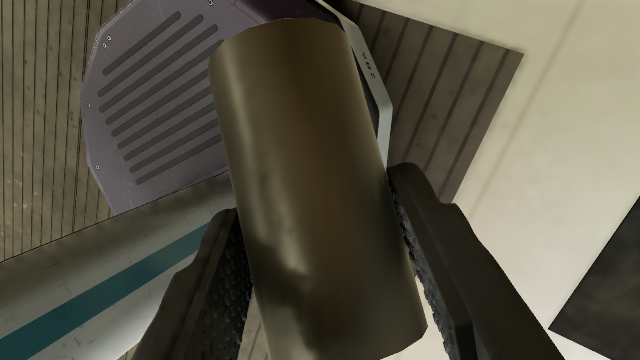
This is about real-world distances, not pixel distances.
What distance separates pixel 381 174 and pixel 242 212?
0.045 m

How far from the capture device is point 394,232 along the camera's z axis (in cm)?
11.6

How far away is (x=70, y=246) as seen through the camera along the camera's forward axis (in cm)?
30.2

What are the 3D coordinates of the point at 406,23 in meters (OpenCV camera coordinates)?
(0.150, -0.272, 0.665)

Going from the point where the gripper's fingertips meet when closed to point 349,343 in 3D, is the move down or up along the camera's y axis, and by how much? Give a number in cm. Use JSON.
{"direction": "down", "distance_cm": 3.5}

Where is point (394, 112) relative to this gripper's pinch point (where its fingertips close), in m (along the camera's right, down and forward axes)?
(0.138, -0.133, 0.564)

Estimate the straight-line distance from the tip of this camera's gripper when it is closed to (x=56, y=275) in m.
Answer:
0.240

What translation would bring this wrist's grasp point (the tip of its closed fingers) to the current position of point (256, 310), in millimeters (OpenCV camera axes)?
(-158, 318, 811)

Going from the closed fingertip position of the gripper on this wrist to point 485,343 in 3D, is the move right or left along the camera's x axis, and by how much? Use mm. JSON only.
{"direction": "right", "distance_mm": 27}

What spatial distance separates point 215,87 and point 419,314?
0.313 feet

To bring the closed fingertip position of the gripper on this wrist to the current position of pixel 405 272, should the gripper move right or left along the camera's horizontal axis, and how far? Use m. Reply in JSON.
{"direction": "right", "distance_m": 0.026}

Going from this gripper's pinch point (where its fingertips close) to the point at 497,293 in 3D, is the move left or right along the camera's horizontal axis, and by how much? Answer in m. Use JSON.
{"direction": "right", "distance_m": 0.032}

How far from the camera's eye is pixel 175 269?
14.37 inches

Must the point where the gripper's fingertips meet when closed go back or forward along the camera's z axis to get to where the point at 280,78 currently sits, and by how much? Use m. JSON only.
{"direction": "back", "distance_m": 0.034}

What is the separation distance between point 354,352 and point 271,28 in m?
0.094

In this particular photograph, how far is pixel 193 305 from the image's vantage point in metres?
0.093

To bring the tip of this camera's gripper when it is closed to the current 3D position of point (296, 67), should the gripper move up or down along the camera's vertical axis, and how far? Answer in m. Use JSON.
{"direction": "up", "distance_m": 0.041}

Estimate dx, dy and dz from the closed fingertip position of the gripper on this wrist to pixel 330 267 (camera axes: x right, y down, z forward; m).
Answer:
(0.003, 0.016, -0.042)

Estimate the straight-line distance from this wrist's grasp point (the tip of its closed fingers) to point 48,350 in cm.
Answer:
23.8

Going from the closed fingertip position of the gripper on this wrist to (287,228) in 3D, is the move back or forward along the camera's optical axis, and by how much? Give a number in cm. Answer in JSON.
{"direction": "back", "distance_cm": 3.9}
